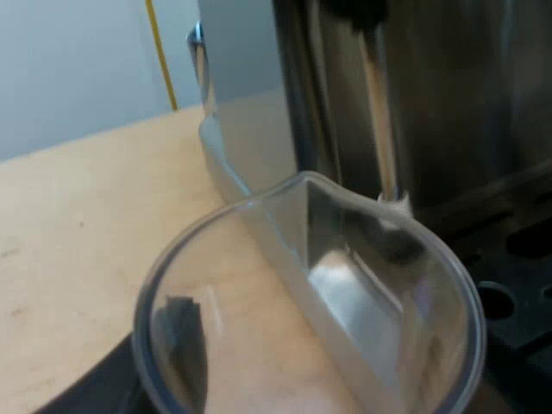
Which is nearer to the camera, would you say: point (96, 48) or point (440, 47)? Pretty sure it's point (440, 47).
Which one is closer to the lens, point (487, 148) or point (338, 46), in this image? Point (338, 46) sits closer.
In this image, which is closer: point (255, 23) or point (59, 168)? Pretty sure it's point (255, 23).
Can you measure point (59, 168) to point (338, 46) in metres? roughly 0.332m
